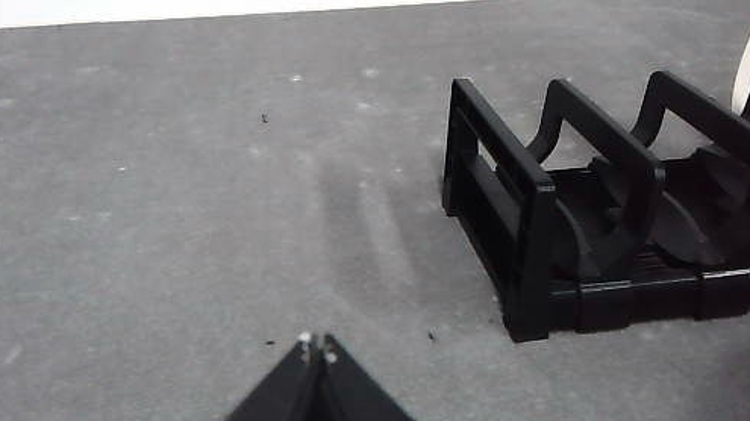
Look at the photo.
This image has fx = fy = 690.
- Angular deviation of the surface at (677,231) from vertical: 49°
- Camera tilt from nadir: 58°
